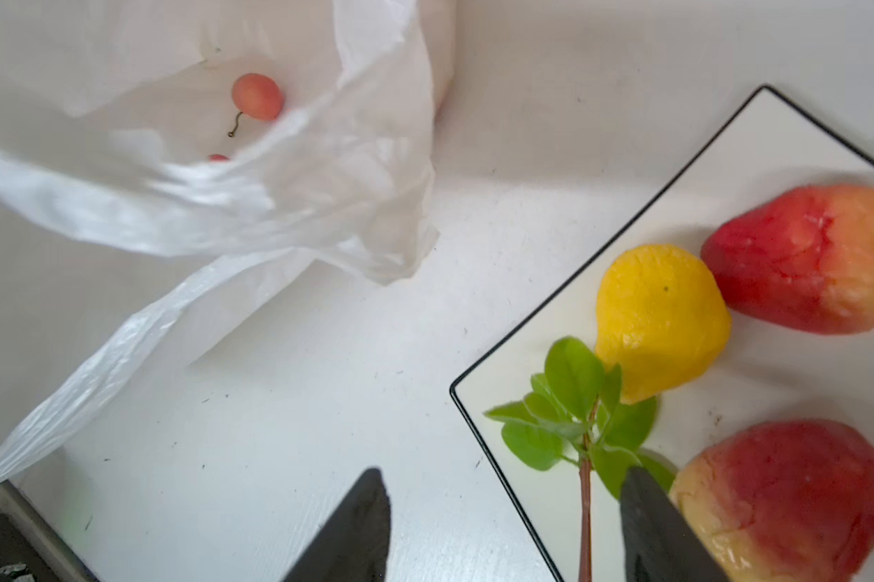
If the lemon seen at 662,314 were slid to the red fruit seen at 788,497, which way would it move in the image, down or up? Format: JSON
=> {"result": "down"}
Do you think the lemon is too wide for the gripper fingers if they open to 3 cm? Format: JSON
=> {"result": true}
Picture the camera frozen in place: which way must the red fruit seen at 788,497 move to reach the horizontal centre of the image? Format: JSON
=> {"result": "left"}
